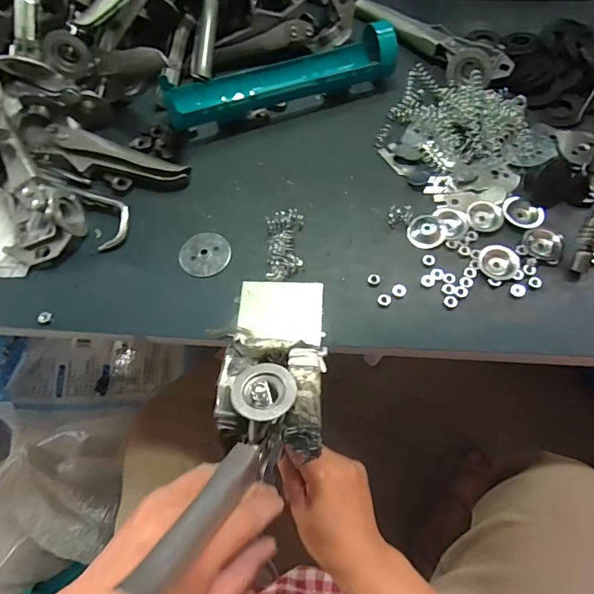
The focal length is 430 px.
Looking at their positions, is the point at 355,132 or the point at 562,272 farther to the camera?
the point at 355,132

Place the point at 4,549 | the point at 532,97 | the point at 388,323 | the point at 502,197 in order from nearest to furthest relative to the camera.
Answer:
the point at 388,323 → the point at 502,197 → the point at 532,97 → the point at 4,549

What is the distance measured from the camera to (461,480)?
81.8cm

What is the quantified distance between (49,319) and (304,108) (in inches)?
13.38

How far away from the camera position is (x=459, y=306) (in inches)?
14.29

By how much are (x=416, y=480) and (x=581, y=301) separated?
60.3 cm

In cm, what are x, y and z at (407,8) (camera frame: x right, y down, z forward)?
(14.1, -36.7, 54.4)

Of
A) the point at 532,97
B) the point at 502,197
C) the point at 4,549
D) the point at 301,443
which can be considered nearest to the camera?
the point at 301,443

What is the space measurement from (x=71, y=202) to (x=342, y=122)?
28.9 cm

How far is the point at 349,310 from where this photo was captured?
1.209ft

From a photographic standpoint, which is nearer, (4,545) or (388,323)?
(388,323)

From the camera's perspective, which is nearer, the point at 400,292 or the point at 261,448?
the point at 261,448

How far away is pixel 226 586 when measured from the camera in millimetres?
258

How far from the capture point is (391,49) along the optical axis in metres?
0.44

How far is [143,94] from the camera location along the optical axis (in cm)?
49.0

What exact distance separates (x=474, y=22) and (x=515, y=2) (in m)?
0.07

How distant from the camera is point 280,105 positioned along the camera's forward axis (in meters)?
0.47

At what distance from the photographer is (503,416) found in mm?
809

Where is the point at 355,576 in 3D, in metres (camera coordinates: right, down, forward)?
(0.043, 0.203, 0.310)

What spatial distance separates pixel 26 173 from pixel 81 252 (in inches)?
3.60

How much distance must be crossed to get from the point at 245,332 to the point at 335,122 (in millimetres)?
257

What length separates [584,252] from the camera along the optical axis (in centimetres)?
36.1

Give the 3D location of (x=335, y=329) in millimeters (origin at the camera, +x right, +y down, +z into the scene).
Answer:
(33, 28, 364)
